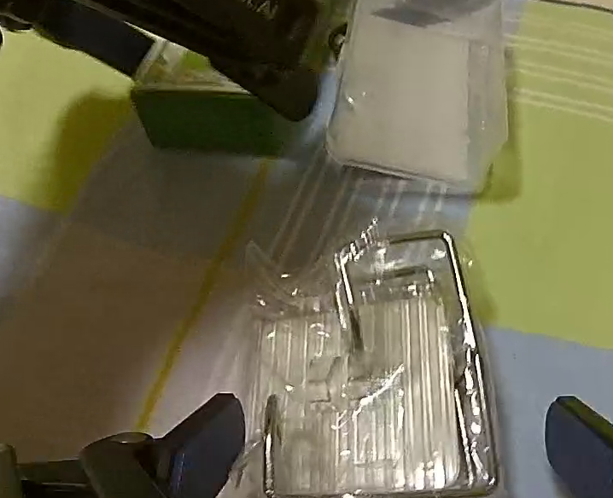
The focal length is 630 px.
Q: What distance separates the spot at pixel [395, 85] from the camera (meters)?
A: Along the camera's viewing axis, the spot at pixel [395, 85] is 0.24 m out.
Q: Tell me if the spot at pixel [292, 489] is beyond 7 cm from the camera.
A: yes
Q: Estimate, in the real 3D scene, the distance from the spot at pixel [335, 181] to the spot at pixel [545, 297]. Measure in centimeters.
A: The real-world distance between the spot at pixel [335, 181] and the spot at pixel [545, 297] is approximately 8 cm.
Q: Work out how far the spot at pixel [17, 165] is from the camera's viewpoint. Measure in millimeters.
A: Seen from the camera, the spot at pixel [17, 165] lies at a depth of 256 mm.
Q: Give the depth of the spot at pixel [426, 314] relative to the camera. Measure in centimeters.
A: The camera is separated from the spot at pixel [426, 314] by 19 cm.
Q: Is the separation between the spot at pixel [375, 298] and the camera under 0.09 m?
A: no
